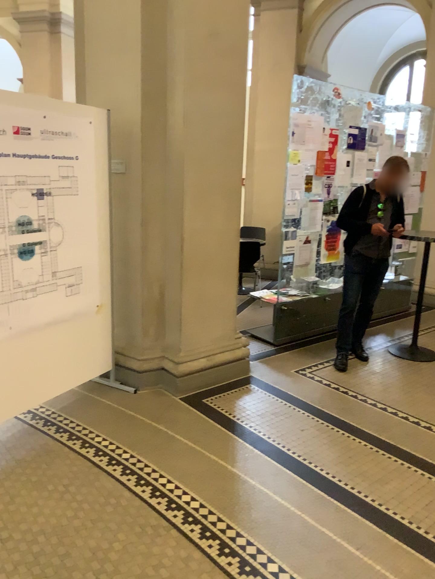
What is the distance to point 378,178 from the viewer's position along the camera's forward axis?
159 inches

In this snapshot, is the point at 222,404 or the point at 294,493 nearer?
the point at 294,493

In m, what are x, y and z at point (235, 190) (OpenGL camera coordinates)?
(0.13, 0.72, -3.51)

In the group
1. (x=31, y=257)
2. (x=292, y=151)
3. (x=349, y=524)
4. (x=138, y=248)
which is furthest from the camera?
(x=292, y=151)

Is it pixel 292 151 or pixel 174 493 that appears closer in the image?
pixel 174 493

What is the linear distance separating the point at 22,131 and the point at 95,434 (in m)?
1.77

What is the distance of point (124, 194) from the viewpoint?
3395mm

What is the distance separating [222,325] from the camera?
373 cm

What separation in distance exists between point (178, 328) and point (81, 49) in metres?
2.16

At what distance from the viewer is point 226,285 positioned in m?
3.67

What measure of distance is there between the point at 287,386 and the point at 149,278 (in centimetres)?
133

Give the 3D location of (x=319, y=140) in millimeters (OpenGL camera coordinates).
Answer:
(919, 1345, -4375)

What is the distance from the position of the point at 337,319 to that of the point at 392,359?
24.8 inches

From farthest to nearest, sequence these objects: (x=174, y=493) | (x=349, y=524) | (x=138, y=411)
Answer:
(x=138, y=411) → (x=174, y=493) → (x=349, y=524)

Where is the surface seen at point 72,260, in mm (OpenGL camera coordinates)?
(-920, 175, -3033)

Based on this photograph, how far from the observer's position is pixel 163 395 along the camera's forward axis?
11.2ft

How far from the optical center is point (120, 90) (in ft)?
10.7

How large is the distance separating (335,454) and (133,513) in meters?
1.20

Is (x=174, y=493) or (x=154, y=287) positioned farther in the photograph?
(x=154, y=287)

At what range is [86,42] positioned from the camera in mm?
3379

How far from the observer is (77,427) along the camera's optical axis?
2.94 metres

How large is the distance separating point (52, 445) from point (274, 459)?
1.27m

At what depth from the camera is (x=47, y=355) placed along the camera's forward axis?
296cm
